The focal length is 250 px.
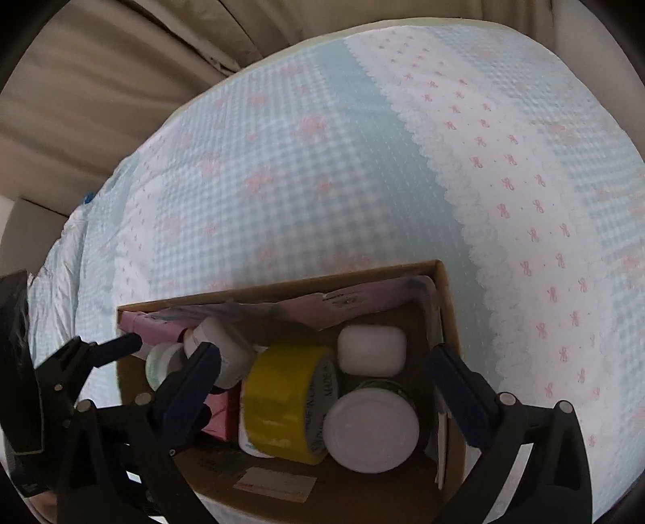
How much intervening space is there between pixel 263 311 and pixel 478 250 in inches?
7.34

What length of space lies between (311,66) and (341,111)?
0.17 m

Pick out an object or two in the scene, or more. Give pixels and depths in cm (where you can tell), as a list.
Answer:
- tape roll (282, 403): 13.7 cm
- box (363, 492)

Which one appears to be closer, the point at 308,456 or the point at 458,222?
the point at 308,456

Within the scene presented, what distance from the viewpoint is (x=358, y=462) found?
0.13 meters

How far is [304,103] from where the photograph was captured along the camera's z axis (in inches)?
11.67

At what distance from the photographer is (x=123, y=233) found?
39.5 centimetres

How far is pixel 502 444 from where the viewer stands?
4.4 cm

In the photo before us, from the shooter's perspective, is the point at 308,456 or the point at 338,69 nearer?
the point at 308,456

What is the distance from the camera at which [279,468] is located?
0.531 feet

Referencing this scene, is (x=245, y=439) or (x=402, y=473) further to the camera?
(x=245, y=439)

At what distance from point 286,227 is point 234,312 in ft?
0.36

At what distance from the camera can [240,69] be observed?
0.45 m

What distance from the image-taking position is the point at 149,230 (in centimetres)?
35.1

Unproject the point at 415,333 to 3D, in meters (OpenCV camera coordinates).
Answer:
(0.075, 0.049, 0.192)

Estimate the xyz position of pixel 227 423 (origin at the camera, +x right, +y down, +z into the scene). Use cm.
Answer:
(-8.9, 13.8, 18.6)

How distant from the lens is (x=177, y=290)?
293 millimetres

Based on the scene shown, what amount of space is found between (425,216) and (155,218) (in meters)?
0.41
